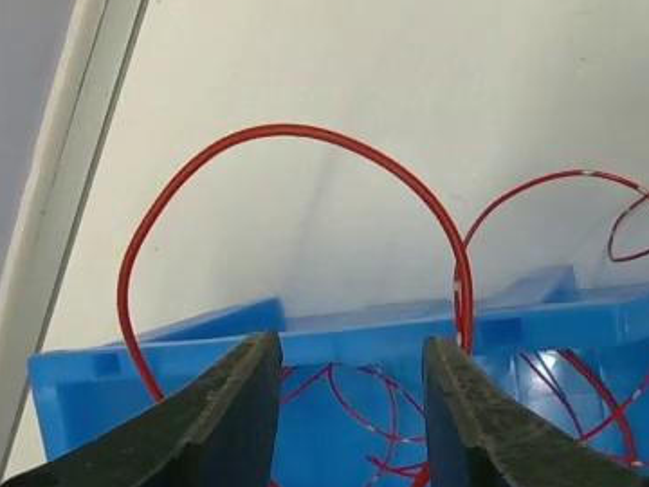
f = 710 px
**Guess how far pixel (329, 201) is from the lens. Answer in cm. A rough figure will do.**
I'd say 32 centimeters.

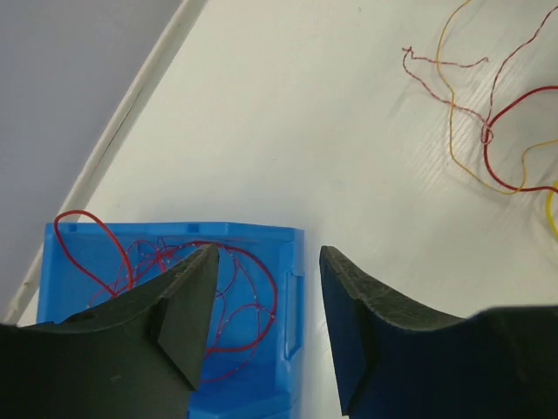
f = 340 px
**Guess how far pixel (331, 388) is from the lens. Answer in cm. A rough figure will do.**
I'd say 32 centimeters.

